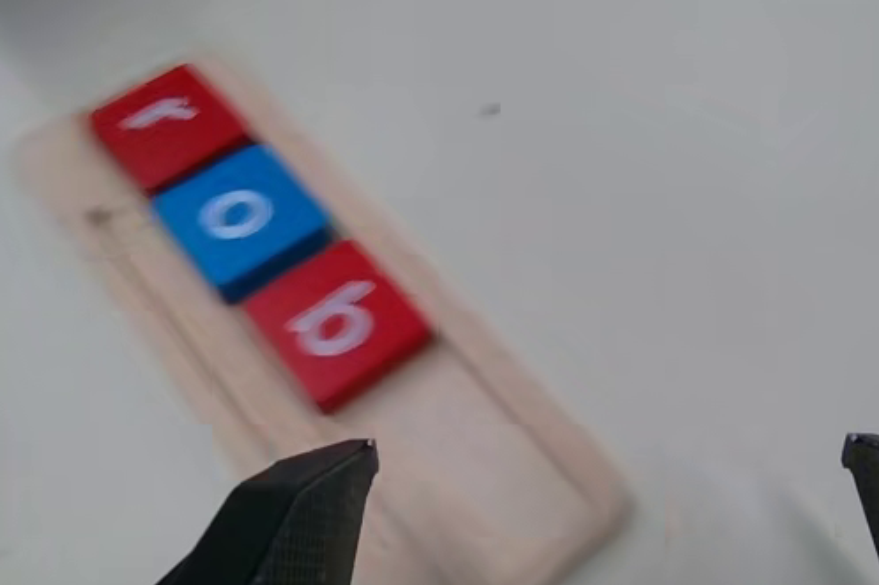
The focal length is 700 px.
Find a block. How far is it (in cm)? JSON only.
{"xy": [243, 218], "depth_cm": 16.5}
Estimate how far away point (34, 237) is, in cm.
17.0
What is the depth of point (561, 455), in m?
0.155
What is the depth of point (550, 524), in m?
0.149
